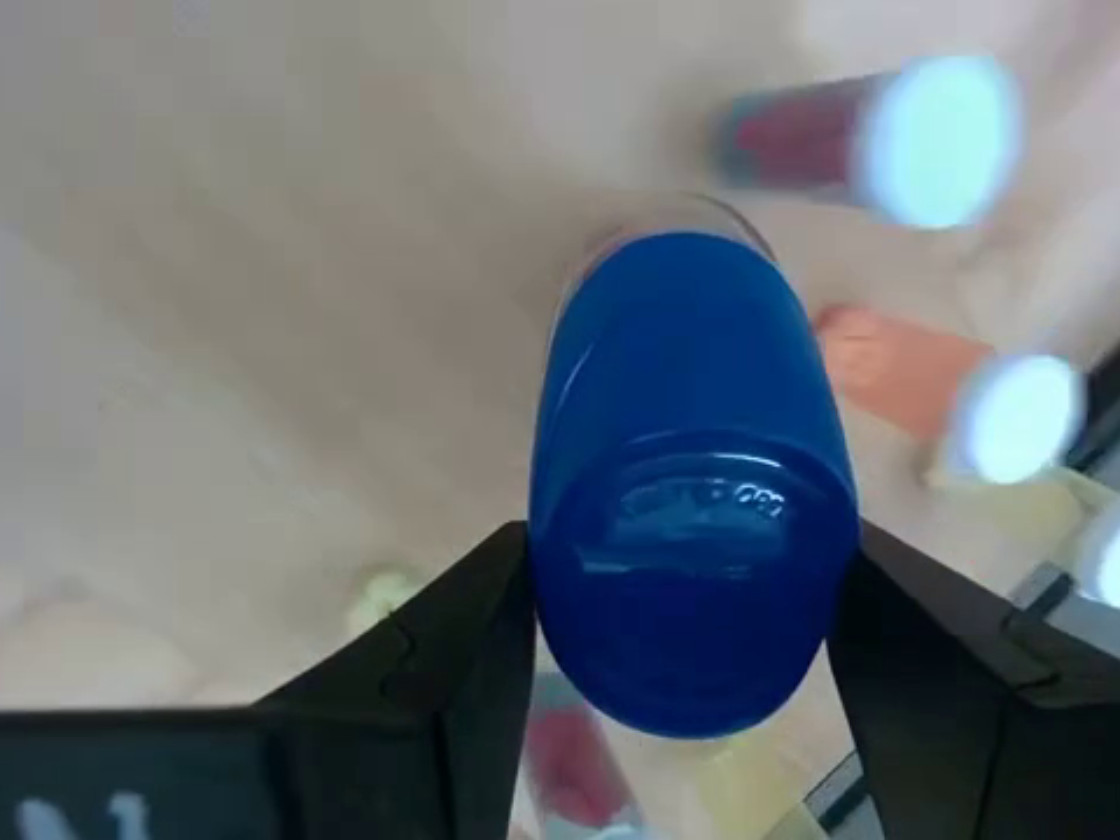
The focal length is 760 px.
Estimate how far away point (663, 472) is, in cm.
8.4
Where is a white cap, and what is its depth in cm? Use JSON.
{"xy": [939, 141], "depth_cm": 11.5}
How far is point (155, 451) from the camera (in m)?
0.16
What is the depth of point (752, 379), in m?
0.09
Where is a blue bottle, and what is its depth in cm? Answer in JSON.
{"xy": [694, 509], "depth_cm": 8.6}
